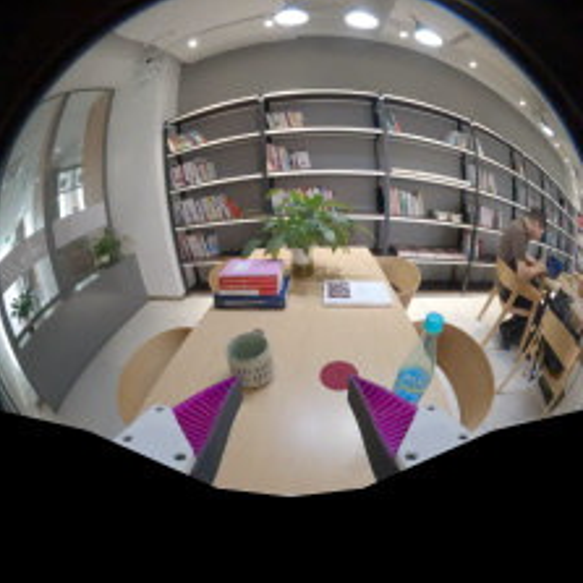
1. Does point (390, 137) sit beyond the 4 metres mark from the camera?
No
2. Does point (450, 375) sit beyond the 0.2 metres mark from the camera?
Yes
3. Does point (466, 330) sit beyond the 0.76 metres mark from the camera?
Yes
